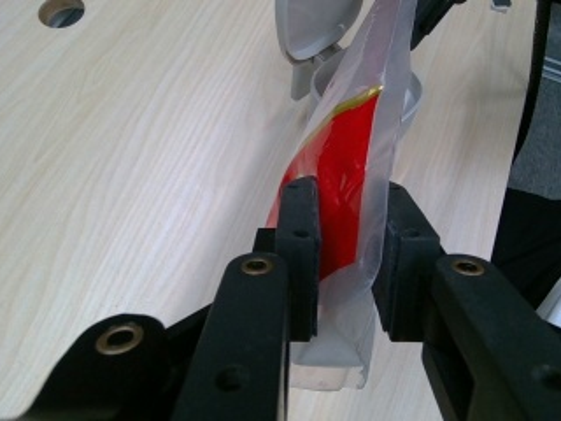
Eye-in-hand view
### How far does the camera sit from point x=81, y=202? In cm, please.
36.2

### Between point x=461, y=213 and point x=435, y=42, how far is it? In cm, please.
20.6

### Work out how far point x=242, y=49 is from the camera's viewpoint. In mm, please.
420

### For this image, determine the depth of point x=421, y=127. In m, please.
0.379

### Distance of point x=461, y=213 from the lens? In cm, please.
34.6

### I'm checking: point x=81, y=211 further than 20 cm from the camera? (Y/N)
Y.

